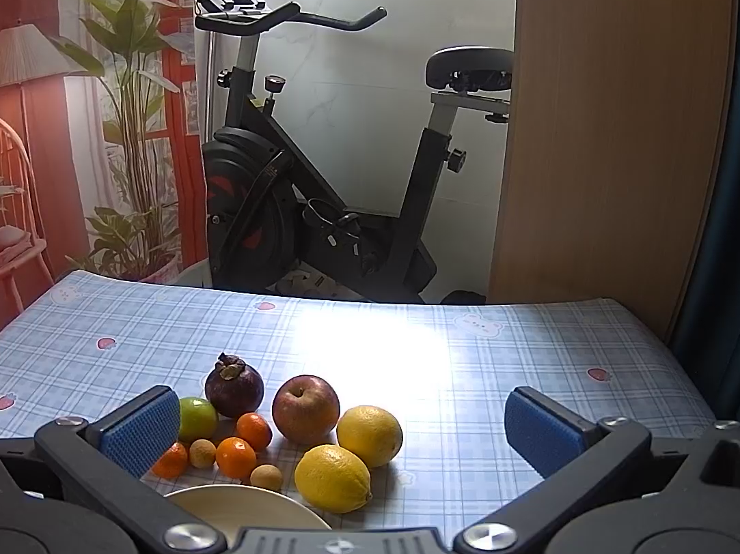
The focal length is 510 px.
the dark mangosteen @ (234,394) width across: 6.0 cm
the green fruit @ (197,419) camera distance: 46.1 cm
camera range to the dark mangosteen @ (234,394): 49.1 cm
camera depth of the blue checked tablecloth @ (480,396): 54.0 cm
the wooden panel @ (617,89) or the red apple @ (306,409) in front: the red apple
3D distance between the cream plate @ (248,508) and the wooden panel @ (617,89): 68.2 cm
